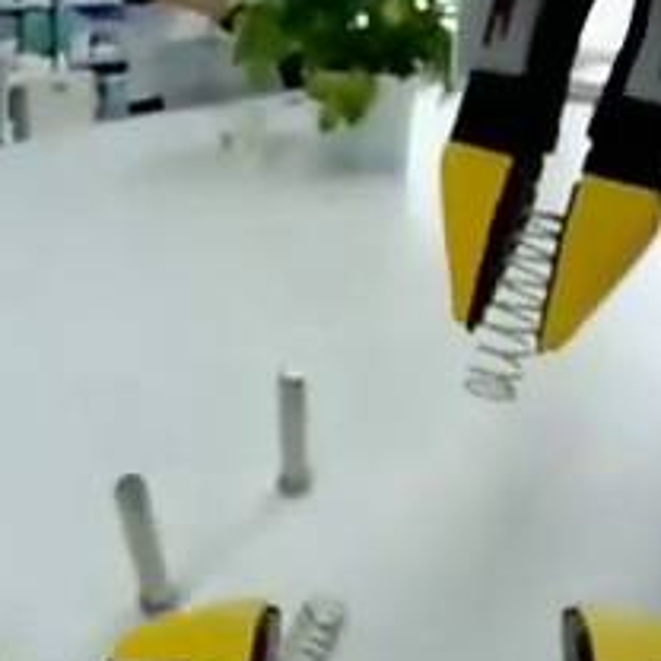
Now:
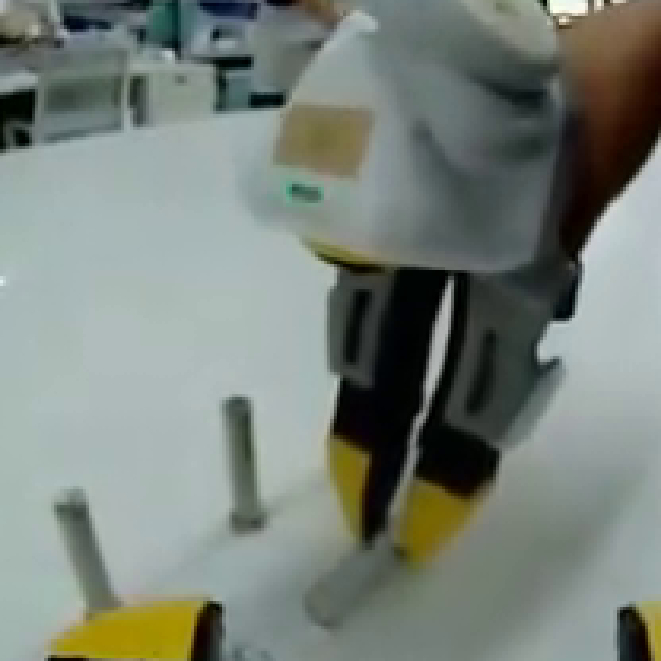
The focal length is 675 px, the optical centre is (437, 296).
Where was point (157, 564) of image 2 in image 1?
[72, 654]
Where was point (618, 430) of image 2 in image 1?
[559, 442]
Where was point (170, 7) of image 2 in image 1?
[48, 14]
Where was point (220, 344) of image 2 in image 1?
[113, 379]
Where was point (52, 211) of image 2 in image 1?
out of view
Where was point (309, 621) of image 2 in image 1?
out of view
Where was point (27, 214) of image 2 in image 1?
out of view
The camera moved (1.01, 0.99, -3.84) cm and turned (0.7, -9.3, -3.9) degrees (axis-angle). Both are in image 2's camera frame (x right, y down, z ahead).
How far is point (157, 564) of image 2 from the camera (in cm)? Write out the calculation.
In image 1: (72, 654)
Lens distortion: too large to triangulate
Depth by eye: about 23.5 cm
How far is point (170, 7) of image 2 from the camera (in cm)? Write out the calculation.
In image 1: (48, 14)
Lens distortion: too large to triangulate
Depth by eye: about 387.4 cm
